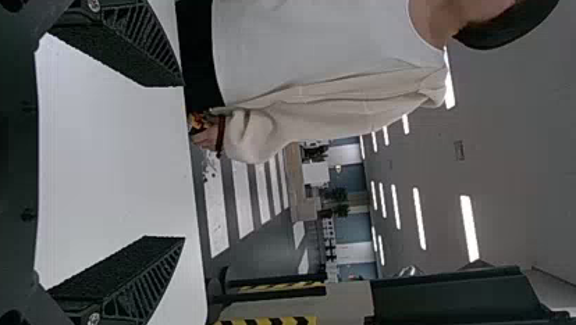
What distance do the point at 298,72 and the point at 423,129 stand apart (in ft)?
16.603

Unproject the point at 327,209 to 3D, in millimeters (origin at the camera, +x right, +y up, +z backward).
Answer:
(1849, -2172, -14107)

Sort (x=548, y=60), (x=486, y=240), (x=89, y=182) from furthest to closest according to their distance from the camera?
(x=486, y=240), (x=548, y=60), (x=89, y=182)

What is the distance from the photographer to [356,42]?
71.3 cm

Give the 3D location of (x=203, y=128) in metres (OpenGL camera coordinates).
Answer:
(-0.215, 0.087, -0.774)

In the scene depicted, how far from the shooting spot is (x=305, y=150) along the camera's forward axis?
10.039 meters

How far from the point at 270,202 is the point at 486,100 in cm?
314.3

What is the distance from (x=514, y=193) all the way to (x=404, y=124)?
3866 mm

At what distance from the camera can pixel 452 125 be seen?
12.955 ft

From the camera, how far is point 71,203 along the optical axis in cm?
35.8

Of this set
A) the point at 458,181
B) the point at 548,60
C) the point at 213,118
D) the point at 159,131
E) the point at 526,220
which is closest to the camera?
the point at 159,131

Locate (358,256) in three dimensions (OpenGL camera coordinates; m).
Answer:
(3.191, -4.268, -13.706)

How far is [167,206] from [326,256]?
14109 mm

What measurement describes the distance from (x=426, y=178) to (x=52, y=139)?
5.740 m

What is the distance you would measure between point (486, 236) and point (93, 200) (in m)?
4.013

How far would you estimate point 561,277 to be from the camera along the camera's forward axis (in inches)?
90.92

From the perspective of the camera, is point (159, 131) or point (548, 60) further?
point (548, 60)

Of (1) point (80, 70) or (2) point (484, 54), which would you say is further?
(2) point (484, 54)

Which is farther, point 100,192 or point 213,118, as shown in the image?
point 213,118

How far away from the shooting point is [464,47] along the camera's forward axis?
11.201ft

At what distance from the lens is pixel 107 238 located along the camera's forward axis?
15.97 inches

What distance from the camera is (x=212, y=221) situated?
254.4 centimetres

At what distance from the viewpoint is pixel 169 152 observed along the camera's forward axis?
1.913ft
